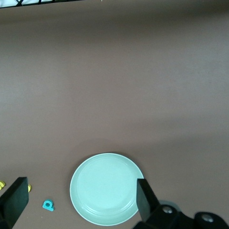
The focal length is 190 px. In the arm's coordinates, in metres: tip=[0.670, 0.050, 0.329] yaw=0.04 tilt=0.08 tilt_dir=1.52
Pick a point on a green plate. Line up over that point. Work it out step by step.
Green plate: at (107, 188)
Spot straight below the gripper: (90, 133)
Gap right in the picture: about 0.043 m
Gap up in the picture: about -0.153 m
Picture right, in the arm's axes = (cos(yaw), sin(yaw)) = (cos(0.04), sin(0.04)) = (0.999, 0.040)
Picture up, in the arm's axes = (-sin(yaw), cos(yaw)) = (-0.040, 0.999)
Move = gap right * picture right + gap up * picture up = 0.043 * (0.999, 0.040) + (-0.153) * (-0.040, 0.999) = (0.049, -0.151) m
New position = tip + move = (0.670, 0.050) + (0.049, -0.151) = (0.719, -0.101) m
Length of the move = sqrt(0.049^2 + (-0.151)^2) = 0.159 m
Lined up before the move (within 0.02 m)? 0.159 >= 0.02, so no
